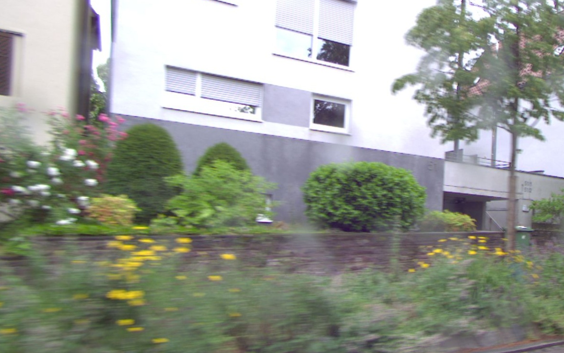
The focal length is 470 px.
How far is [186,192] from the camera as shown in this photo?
32.0 ft

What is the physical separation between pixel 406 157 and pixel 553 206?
592 cm

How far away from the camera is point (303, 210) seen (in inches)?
453

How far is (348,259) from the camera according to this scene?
9.29 metres

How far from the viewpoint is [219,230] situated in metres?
8.58

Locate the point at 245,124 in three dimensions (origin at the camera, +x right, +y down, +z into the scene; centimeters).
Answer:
(-95, -137, 1348)

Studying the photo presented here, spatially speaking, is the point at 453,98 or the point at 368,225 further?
the point at 368,225

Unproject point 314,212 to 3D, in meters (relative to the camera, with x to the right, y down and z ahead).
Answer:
(0.77, 0.80, 10.87)

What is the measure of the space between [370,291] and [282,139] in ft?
27.3

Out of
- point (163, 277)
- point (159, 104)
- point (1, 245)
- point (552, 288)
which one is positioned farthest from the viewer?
point (159, 104)

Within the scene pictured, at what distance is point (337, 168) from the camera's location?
35.8 feet

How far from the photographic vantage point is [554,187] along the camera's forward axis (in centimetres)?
1787

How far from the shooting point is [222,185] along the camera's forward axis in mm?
9401

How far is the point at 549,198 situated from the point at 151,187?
14.4m

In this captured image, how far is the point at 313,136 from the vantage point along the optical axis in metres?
14.1

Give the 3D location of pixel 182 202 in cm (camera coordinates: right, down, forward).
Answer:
(-181, 48, 912)

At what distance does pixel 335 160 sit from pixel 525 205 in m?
9.46

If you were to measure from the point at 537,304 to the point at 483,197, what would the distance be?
14.1 m

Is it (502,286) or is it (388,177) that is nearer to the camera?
(502,286)

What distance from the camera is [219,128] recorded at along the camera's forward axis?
13.3m

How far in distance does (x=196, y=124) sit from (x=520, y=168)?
14.5 metres

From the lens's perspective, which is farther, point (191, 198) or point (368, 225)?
point (368, 225)

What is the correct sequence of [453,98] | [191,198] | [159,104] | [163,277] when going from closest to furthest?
[163,277] < [453,98] < [191,198] < [159,104]
